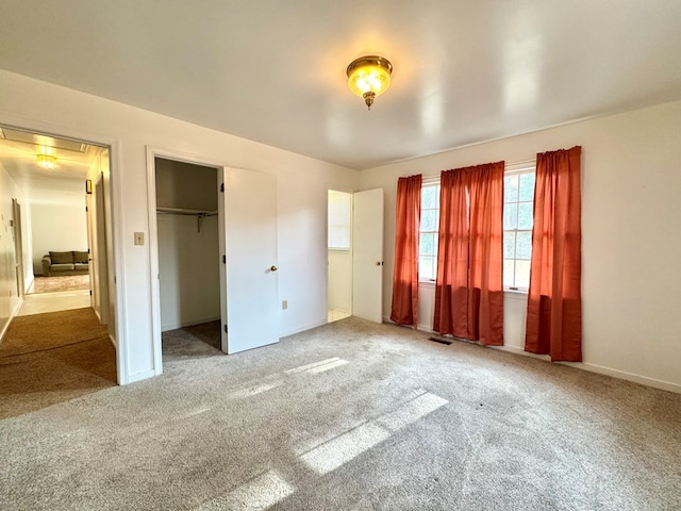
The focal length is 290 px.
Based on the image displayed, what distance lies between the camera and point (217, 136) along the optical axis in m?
3.13

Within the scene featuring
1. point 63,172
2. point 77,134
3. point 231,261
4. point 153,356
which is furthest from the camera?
point 63,172

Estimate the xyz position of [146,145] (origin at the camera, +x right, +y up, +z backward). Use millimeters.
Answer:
(-1789, 1014, -2633)

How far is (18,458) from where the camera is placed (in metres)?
1.67

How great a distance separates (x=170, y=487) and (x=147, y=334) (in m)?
1.61

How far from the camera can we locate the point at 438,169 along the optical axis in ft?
12.7

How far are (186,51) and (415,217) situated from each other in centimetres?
311

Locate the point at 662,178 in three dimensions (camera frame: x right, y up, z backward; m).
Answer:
(2.80, 0.67, -2.48)

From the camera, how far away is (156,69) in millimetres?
1981

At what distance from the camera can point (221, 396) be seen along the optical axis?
93.0 inches

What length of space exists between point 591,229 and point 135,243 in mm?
4357

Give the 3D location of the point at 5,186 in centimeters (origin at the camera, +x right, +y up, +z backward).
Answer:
(-531, 109, -454)

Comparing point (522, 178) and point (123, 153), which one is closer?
point (123, 153)

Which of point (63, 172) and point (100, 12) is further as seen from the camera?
point (63, 172)

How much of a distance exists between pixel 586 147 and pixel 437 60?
6.70 ft

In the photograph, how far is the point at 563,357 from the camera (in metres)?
2.94

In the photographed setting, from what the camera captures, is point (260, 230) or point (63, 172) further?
point (63, 172)

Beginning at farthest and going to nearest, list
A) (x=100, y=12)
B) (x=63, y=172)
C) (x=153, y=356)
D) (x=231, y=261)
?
1. (x=63, y=172)
2. (x=231, y=261)
3. (x=153, y=356)
4. (x=100, y=12)

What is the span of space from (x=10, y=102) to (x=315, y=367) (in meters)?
3.19

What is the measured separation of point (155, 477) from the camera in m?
1.55

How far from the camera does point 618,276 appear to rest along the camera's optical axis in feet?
8.85

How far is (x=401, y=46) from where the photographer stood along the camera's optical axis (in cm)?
172

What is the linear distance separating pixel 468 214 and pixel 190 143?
3255mm
